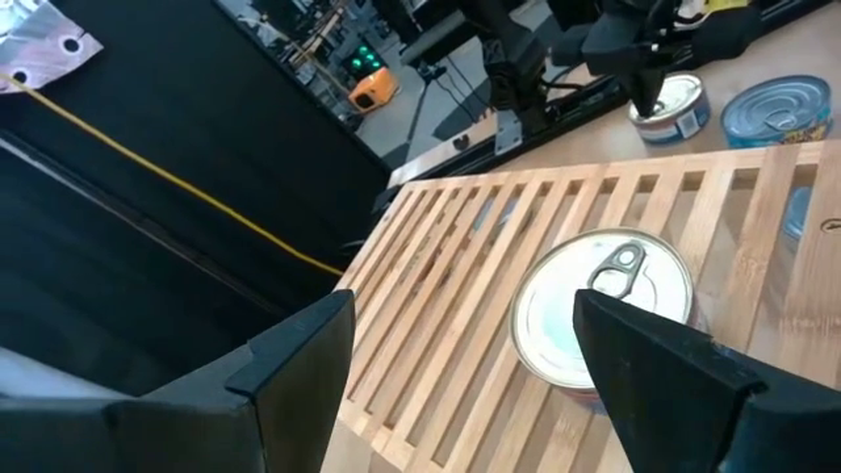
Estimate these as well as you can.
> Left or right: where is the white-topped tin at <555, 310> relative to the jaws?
right
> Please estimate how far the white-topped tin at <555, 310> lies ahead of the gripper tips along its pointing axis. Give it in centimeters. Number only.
8.8
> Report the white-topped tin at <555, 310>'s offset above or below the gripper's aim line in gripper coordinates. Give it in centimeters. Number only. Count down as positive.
4.8
